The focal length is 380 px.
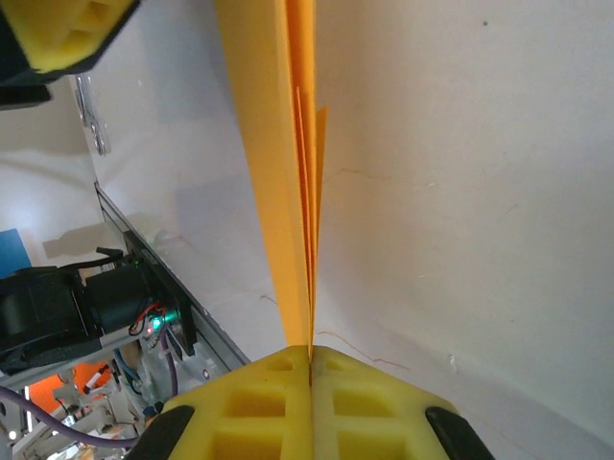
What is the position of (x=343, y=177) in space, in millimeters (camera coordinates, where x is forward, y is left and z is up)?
(117, -12, 16)

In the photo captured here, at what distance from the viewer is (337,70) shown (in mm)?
106

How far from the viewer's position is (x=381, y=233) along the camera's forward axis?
111 millimetres

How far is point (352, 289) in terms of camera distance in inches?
5.14

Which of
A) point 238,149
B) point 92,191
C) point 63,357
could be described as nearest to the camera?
point 238,149

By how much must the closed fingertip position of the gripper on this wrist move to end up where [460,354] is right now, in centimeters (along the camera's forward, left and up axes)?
(0.6, -4.0, 0.1)

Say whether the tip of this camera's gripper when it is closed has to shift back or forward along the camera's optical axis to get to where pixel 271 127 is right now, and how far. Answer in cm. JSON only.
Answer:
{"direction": "forward", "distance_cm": 4.8}

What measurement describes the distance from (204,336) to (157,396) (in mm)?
528

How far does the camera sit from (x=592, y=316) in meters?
0.071

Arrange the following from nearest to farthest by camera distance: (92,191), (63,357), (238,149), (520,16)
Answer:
(520,16)
(238,149)
(63,357)
(92,191)

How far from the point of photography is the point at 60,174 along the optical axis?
1.949 ft

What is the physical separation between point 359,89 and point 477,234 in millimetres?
49

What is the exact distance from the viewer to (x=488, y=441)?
0.330 ft

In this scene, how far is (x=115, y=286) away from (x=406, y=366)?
1.109 feet

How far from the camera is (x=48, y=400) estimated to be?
45.41 inches

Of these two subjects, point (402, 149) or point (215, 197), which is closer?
point (402, 149)

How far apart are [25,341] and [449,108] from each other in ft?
1.203

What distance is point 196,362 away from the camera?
14.56 inches

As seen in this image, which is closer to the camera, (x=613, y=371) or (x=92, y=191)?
(x=613, y=371)

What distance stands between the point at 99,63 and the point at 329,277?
0.339 metres

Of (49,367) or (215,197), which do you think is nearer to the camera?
(215,197)

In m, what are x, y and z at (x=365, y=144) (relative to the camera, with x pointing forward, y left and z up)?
(0.105, -0.017, 0.024)

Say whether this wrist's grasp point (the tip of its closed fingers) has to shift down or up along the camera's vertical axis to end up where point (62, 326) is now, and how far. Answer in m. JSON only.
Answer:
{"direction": "down", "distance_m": 0.051}

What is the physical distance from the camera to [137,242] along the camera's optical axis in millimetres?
444

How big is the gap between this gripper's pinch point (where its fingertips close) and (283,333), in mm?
97

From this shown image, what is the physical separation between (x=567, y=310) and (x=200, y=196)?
0.197m

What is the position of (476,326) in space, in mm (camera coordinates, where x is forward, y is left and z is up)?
(93, -42, -24)
